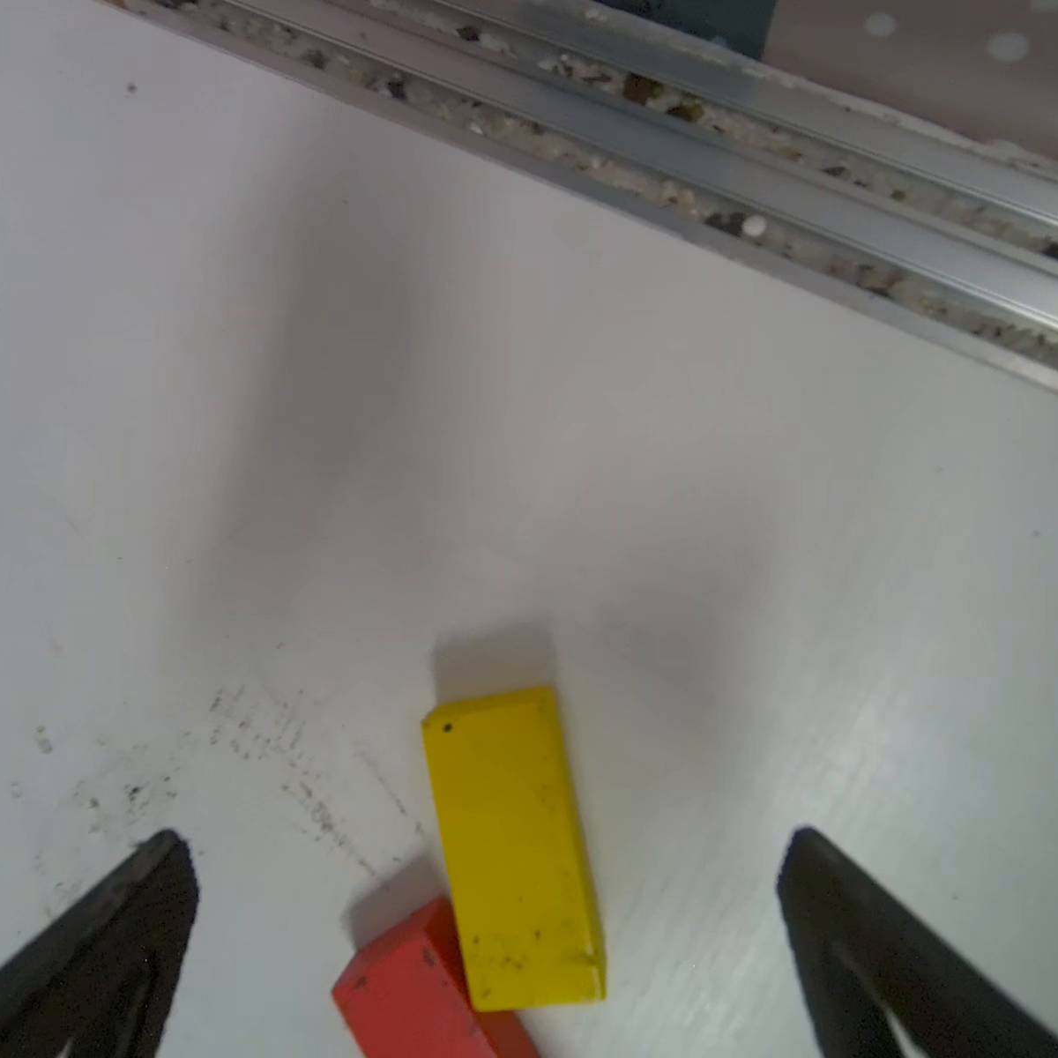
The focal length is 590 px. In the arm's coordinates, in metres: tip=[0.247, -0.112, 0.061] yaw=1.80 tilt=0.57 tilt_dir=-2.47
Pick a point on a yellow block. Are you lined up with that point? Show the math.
Yellow block: pixel (509, 843)
Where the gripper would land: (532, 777)
Error right in the picture: about -0.005 m
Error up in the picture: about -0.014 m
Picture right, in the arm's axes = (cos(yaw), sin(yaw)) = (cos(1.80), sin(1.80)) = (-0.227, 0.974)
Picture up, in the arm's axes = (-sin(yaw), cos(yaw)) = (-0.974, -0.227)
Move = error right * picture right + error up * picture up = -0.005 * (-0.227, 0.974) + (-0.014) * (-0.974, -0.227) = (0.015, -0.002) m
New position = tip + move = (0.247, -0.112) + (0.015, -0.002) = (0.262, -0.114) m
Distance to move = sqrt(0.015^2 + (-0.002)^2) = 0.015 m
Lined up (within 0.02 m)? 0.015 < 0.02, so yes
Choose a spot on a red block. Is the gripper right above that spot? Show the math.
Red block: pixel (413, 994)
Where the gripper would land: (532, 777)
Error right in the picture: about -0.028 m
Error up in the picture: about -0.048 m
Picture right, in the arm's axes = (cos(yaw), sin(yaw)) = (cos(1.80), sin(1.80)) = (-0.227, 0.974)
Picture up, in the arm's axes = (-sin(yaw), cos(yaw)) = (-0.974, -0.227)
Move = error right * picture right + error up * picture up = -0.028 * (-0.227, 0.974) + (-0.048) * (-0.974, -0.227) = (0.053, -0.016) m
New position = tip + move = (0.247, -0.112) + (0.053, -0.016) = (0.300, -0.128) m
Distance to move = sqrt(0.053^2 + (-0.016)^2) = 0.055 m
Lined up (within 0.02 m)? 0.055 >= 0.02, so no
